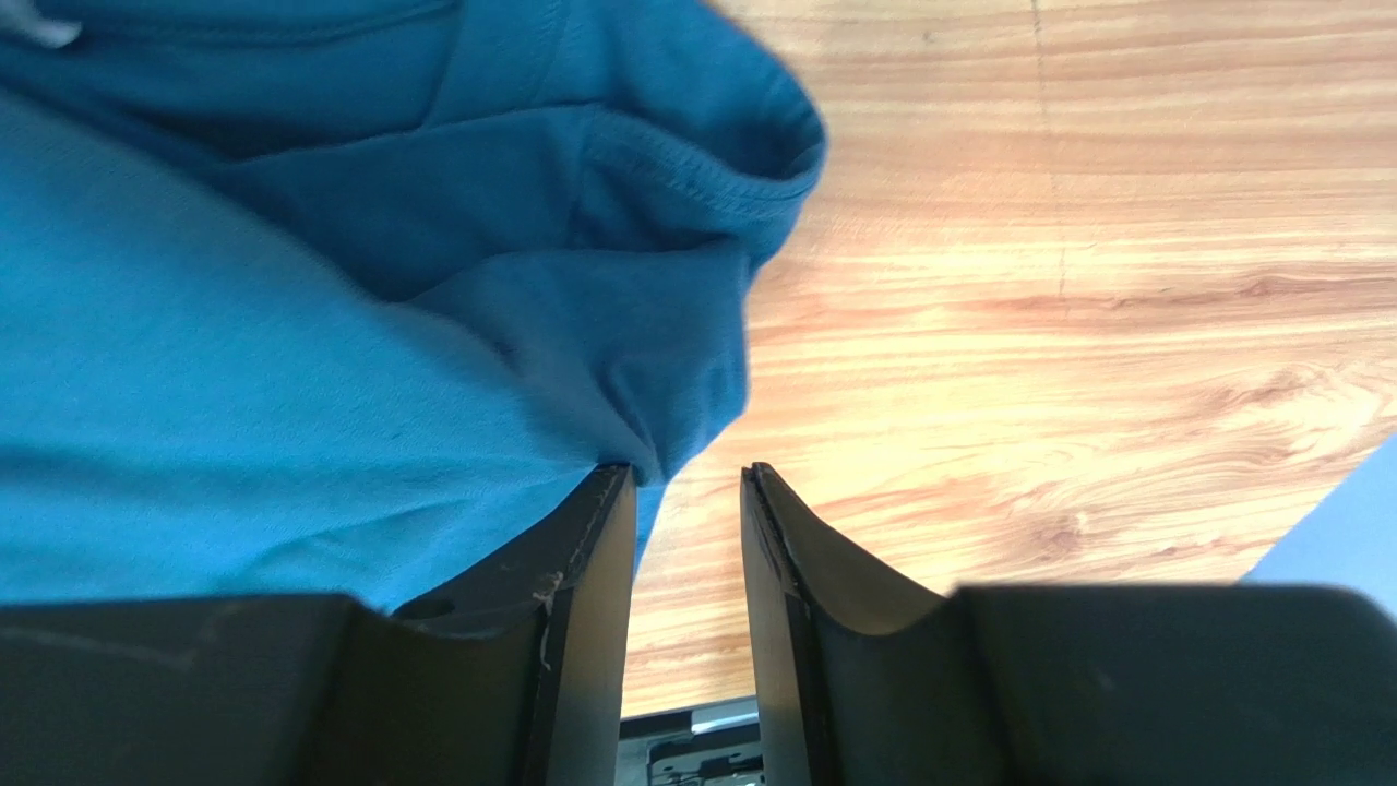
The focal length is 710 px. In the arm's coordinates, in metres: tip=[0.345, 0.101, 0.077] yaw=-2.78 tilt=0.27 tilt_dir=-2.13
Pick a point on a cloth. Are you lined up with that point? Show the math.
Cloth: pixel (395, 222)
Where the gripper would land: (664, 392)
Error right in the image ≈ -0.054 m
Error up in the image ≈ 0.038 m
Image right, in the arm's axes = (cos(yaw), sin(yaw)) = (cos(-2.78), sin(-2.78)) = (-0.935, -0.354)
Image up, in the arm's axes = (-sin(yaw), cos(yaw)) = (0.354, -0.935)
Move = error right × image right + error up × image up = -0.054 × (-0.935, -0.354) + 0.038 × (0.354, -0.935) = (0.064, -0.016) m
New position = tip + move = (0.345, 0.101) + (0.064, -0.016) = (0.409, 0.085) m
Distance to move = √(0.064² + (-0.016)²) = 0.066 m
Lined up (within 0.02 m)? 0.066 ≥ 0.02, so no
